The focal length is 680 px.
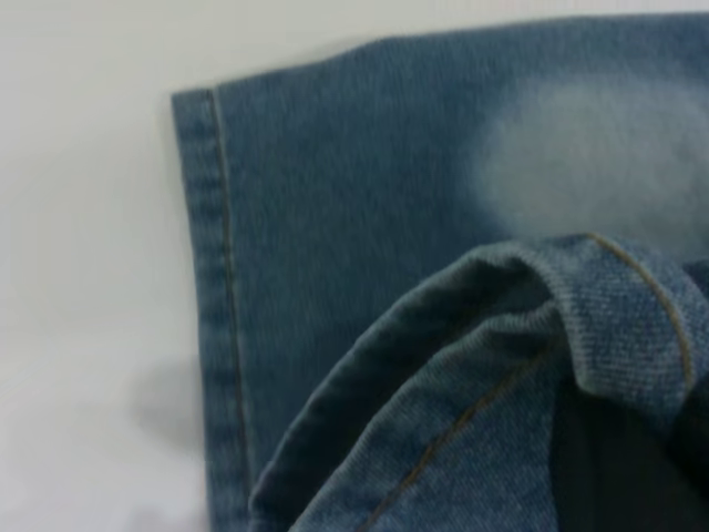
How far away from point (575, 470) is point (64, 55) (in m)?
0.242

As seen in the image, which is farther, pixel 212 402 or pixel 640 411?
pixel 212 402

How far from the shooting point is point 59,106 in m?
0.258

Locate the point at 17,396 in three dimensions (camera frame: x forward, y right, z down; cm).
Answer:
(23.1, -11.6, 4.1)

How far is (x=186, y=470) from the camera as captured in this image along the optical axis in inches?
9.18

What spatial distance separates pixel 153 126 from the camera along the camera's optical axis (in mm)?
262

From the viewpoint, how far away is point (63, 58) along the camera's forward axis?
0.262m

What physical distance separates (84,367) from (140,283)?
0.113 feet

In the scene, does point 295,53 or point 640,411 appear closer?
point 640,411

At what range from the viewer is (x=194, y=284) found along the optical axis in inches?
9.82

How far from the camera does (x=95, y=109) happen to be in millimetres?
259

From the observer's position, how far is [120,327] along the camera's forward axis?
242 mm

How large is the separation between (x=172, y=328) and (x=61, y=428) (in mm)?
48

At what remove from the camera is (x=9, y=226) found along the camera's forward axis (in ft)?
0.800

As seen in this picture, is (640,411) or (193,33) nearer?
(640,411)

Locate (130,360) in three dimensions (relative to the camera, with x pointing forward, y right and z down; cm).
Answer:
(24.0, -8.1, 3.0)

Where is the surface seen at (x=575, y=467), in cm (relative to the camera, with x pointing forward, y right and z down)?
(11.1, 3.5, 3.1)

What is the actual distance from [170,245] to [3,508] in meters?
0.102

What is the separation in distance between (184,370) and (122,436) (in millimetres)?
29

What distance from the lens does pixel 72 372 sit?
0.773ft

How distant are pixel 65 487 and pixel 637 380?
0.628 feet
